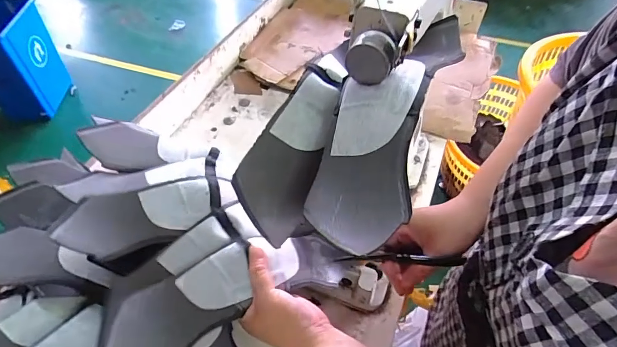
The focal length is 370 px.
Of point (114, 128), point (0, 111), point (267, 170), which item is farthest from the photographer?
point (0, 111)

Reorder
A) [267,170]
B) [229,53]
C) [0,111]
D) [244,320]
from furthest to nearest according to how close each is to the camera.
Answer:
1. [0,111]
2. [229,53]
3. [244,320]
4. [267,170]

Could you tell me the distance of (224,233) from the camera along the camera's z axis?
16.87 inches

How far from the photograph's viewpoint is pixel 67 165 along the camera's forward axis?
543 millimetres

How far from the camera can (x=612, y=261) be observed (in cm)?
19.7

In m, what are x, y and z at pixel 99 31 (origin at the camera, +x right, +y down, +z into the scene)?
(-1.163, -0.792, 2.085)

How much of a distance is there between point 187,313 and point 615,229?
362 mm

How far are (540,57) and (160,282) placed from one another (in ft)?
3.25

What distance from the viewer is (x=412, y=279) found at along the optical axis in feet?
1.39

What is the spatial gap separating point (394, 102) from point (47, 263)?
0.43 meters

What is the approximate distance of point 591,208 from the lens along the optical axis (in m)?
0.22

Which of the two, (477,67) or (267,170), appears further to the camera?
(477,67)

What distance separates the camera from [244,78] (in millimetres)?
881

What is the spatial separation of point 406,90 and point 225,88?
2.018 feet

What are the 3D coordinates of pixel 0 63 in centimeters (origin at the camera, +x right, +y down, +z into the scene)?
(-130.0, -46.4, 158.1)

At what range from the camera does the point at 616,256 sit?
0.20 m

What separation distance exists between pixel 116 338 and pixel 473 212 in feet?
1.24

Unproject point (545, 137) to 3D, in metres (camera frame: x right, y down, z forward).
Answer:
(0.172, -0.026, 0.272)

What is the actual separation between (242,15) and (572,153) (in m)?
2.49

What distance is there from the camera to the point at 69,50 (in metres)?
2.02

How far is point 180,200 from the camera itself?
0.44 metres
